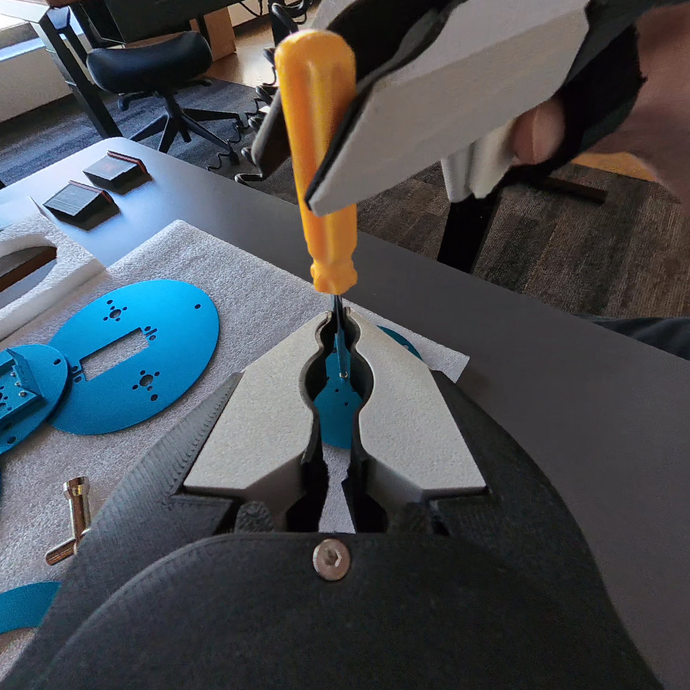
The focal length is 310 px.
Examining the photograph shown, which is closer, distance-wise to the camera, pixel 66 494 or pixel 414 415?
pixel 414 415

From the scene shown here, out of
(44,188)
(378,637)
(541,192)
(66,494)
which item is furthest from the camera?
(541,192)

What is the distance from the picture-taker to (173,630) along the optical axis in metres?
0.04

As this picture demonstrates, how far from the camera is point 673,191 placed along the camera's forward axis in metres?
0.17

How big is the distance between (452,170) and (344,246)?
0.132 ft

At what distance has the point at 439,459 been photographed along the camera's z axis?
7.0cm

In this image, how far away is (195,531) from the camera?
0.189ft

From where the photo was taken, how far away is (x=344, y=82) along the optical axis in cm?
6.5

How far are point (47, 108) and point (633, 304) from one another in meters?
3.70

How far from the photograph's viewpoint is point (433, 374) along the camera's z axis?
0.10 m

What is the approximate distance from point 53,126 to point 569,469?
323.9 centimetres

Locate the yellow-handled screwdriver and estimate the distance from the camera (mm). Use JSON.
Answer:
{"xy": [308, 124], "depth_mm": 69}

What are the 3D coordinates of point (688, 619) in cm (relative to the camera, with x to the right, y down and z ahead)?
(13.5, 10.8, 12.6)

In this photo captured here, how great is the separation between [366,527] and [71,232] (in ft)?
1.18

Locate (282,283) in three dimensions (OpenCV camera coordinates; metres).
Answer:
(-0.047, -0.047, 0.235)

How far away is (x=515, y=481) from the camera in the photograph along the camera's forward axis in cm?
6.6

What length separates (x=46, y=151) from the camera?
1.91 m

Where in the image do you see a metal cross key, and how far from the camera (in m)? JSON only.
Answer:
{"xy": [75, 513], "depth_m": 0.149}

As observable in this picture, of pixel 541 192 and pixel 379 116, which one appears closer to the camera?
pixel 379 116
